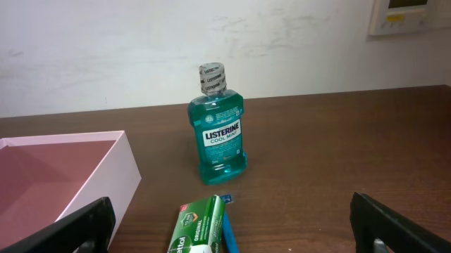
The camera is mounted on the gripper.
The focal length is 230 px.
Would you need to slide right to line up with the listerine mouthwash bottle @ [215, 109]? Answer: nope
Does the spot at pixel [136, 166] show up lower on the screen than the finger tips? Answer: Nope.
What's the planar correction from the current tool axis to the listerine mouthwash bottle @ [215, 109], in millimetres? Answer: Left 12 millimetres and down 30 millimetres.
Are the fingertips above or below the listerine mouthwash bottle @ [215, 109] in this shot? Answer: Below.
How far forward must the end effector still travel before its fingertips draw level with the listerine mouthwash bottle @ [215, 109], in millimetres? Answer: Approx. 200 millimetres.
